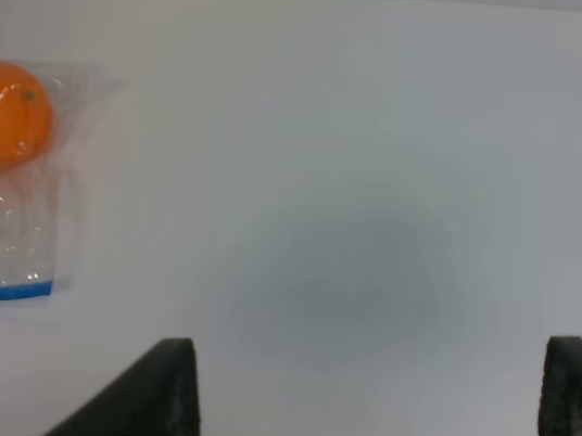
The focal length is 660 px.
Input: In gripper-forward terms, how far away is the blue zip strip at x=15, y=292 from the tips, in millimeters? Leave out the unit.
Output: 286
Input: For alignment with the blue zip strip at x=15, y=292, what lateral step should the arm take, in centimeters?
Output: left by 21.0
